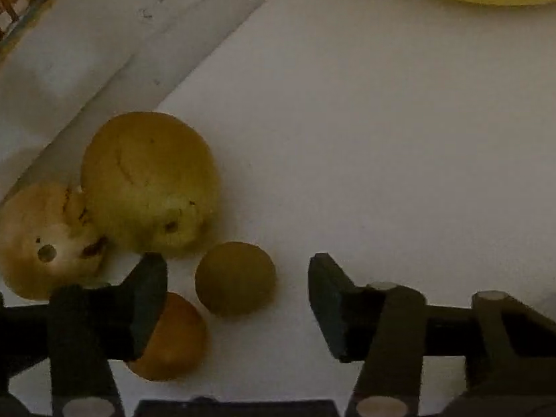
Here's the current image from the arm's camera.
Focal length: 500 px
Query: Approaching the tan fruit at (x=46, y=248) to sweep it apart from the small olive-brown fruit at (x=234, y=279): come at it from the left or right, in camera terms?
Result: right
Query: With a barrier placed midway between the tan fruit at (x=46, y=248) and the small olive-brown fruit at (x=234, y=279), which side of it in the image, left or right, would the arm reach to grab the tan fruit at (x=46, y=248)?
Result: left
